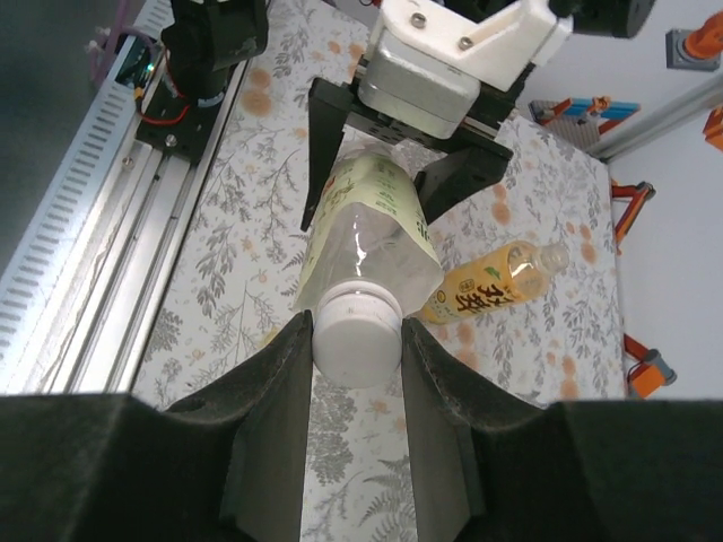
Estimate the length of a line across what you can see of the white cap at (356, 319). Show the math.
Physical span ~ 3.6 cm
Endpoints: (356, 280), (356, 387)
Span in the image = 387 - 280 = 107 px
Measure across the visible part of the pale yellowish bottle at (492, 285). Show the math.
Physical span ~ 5.6 cm
Endpoints: (483, 256), (500, 307)
Span in the image = sqrt((500 - 483)**2 + (307 - 256)**2) = 54 px
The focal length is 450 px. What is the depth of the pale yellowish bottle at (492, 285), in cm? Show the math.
Depth = focal length * physical span / span in the image = 450 * 5.6 / 54 = 46.7 cm
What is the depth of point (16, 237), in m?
0.41
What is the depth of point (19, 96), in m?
0.44
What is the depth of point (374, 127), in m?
0.25
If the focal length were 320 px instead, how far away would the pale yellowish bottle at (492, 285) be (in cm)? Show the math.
Depth = focal length * physical span / span in the image = 320 * 5.6 / 54 = 33.2 cm
